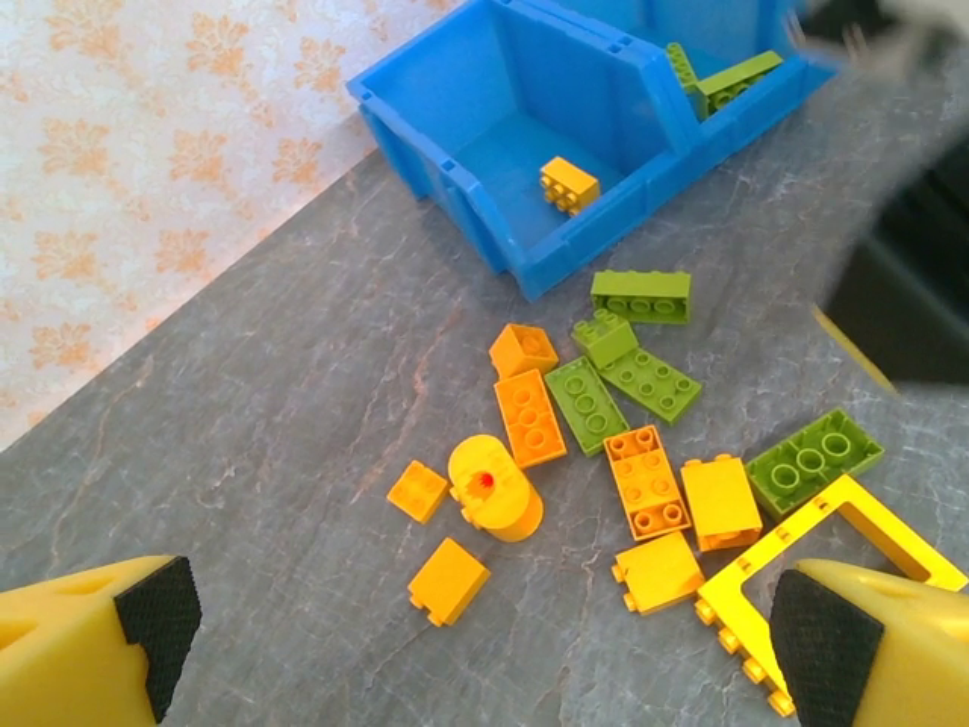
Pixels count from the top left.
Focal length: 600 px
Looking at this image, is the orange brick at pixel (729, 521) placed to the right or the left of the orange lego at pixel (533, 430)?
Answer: Right.
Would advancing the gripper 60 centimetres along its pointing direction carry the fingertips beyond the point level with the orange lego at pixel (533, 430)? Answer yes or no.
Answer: Yes.
